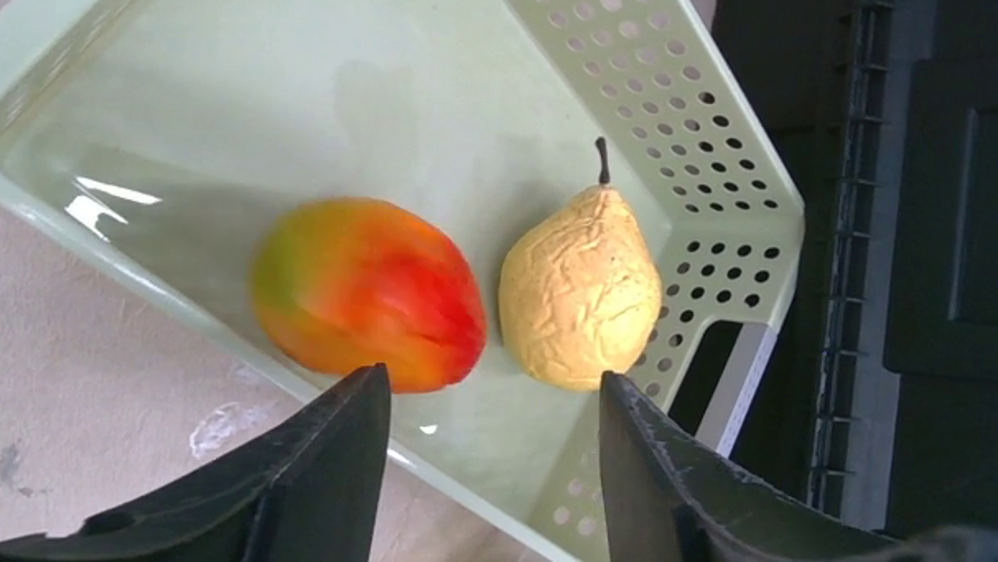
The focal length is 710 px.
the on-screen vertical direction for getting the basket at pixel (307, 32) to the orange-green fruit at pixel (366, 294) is down
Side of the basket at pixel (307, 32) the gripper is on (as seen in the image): right
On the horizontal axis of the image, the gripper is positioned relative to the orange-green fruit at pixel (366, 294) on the right.
